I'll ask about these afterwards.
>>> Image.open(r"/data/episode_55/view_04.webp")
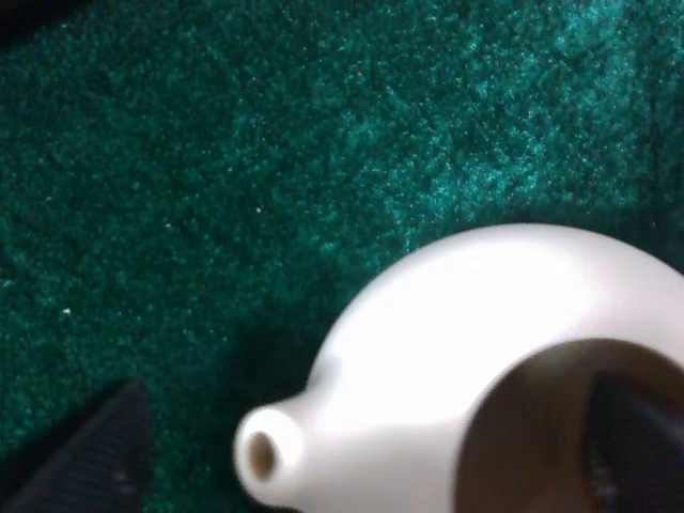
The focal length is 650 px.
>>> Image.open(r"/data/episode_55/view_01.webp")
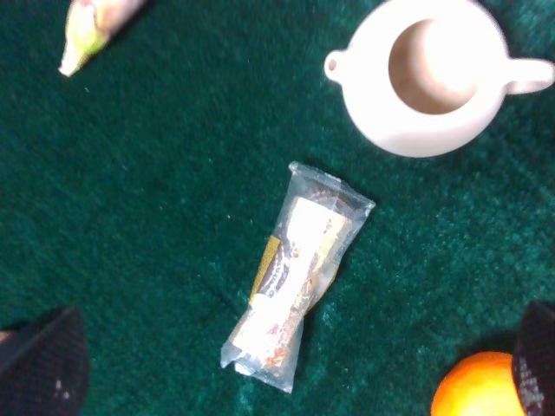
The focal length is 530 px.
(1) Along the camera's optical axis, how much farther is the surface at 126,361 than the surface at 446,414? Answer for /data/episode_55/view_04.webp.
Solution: Relative to the surface at 446,414, the surface at 126,361 is further back by 0.049 m.
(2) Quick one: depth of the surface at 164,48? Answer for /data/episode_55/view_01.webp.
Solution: The surface at 164,48 has a depth from the camera of 0.330 m.
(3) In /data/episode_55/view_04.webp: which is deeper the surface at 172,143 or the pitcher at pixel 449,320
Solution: For the surface at 172,143 versus the pitcher at pixel 449,320, the deeper object is the surface at 172,143.
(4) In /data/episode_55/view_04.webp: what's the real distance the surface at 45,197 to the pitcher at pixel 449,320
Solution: The Euclidean distance from the surface at 45,197 to the pitcher at pixel 449,320 measures 0.104 m.
